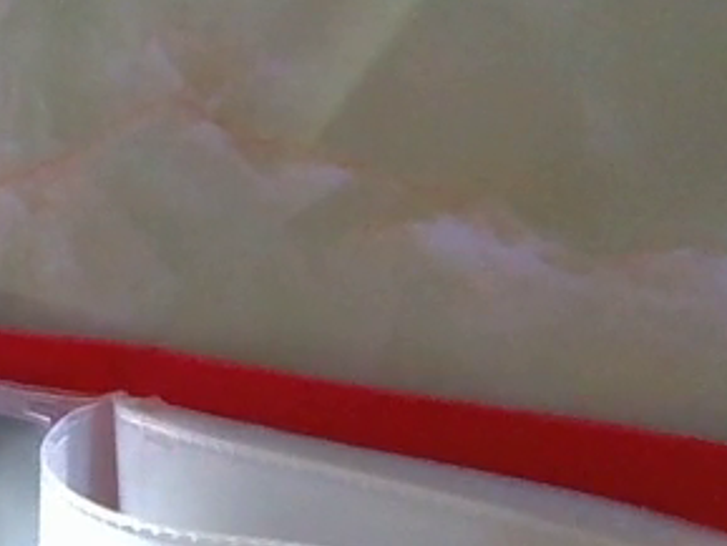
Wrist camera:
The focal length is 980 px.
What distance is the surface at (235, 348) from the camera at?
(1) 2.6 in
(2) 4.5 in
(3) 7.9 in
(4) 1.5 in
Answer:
2
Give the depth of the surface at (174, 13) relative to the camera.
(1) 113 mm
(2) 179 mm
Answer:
1
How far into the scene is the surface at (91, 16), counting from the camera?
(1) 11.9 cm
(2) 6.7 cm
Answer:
1
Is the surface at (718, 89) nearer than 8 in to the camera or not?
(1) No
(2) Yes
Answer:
2
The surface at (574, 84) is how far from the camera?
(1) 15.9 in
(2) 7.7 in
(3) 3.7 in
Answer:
3
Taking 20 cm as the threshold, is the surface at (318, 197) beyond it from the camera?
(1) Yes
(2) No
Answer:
2
